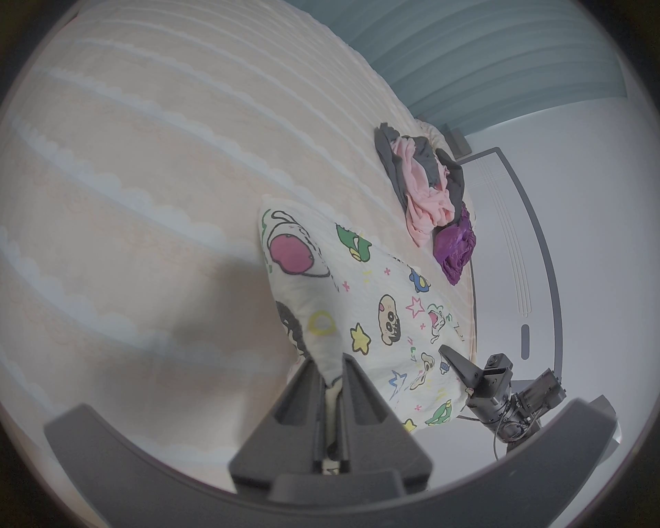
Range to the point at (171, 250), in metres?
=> 0.090 metres
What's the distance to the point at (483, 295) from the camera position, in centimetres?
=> 71.7 centimetres
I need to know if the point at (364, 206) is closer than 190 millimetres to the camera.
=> No
